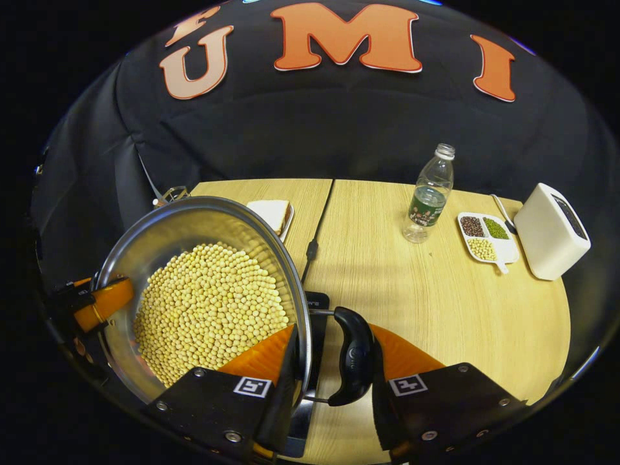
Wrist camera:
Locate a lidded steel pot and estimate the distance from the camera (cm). No lidded steel pot in view, so I can't say.
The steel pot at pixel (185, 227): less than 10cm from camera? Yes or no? no
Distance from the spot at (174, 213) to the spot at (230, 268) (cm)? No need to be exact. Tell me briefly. I get 10cm.
